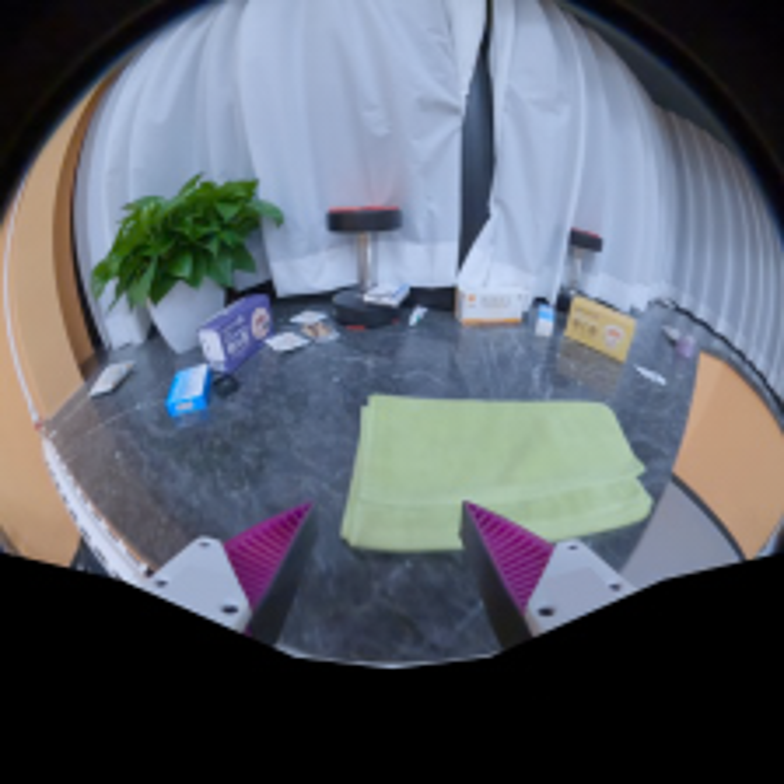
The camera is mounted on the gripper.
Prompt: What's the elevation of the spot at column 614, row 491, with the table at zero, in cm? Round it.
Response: 2

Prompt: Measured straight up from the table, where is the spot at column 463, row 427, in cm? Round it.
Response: 2

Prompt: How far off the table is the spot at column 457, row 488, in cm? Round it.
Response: 2

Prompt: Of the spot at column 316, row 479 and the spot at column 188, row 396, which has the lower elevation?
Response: spot at column 316, row 479

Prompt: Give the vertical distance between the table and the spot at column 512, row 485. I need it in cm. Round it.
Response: 2

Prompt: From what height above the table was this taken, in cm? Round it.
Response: 28

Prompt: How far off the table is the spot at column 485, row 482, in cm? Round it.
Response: 2

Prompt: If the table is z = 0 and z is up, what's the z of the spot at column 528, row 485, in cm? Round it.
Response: 2

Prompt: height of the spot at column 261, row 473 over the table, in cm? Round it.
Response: 0

